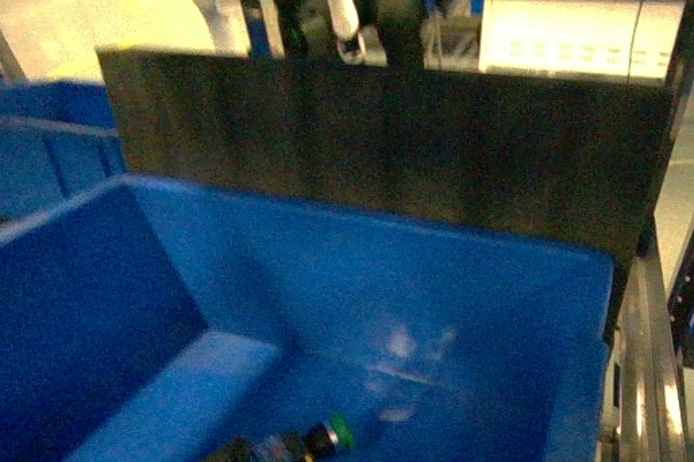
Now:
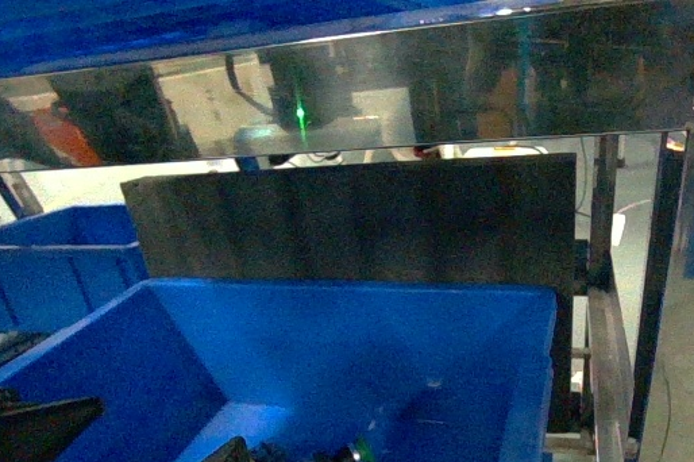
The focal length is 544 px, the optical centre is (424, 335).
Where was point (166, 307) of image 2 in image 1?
[145, 211]
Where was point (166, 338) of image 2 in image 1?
[143, 247]
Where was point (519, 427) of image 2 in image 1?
[563, 435]
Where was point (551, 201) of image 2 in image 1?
[631, 145]
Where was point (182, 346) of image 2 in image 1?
[161, 259]
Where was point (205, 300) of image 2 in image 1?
[191, 209]
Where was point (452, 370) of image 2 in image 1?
[471, 333]
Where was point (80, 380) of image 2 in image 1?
[32, 285]
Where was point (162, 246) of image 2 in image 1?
[145, 135]
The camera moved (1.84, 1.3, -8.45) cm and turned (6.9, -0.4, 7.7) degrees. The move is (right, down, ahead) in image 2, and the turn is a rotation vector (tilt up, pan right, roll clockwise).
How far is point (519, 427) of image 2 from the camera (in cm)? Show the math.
Same point in image 1: (563, 435)
Lens distortion: small
With the camera's turn undone = (563, 435) rotated by (-6.9, 0.4, -7.7) degrees = (588, 484)
Parallax in x = 588 - 519 = 69 px
Pixels from centre = 588 - 424 = 164 px
Depth = (focal length * move right - pixels from centre * move ahead) / parallax = (544 * 1.84 - 164 * (-8.45)) / 69 = (1000.96 - (-1385.8)) / 69 = 2386.76 / 69 = 34.6 cm
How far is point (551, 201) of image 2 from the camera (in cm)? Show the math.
Same point in image 1: (631, 145)
Lens distortion: small
With the camera's turn undone = (631, 145) rotated by (-6.9, 0.4, -7.7) degrees = (606, 190)
Parallax in x = 606 - 551 = 55 px
Pixels from centre = 606 - 424 = 182 px
Depth = (focal length * move right - pixels from centre * move ahead) / parallax = (544 * 1.84 - 182 * (-8.45)) / 55 = (1000.96 - (-1537.9)) / 55 = 2538.86 / 55 = 46.2 cm
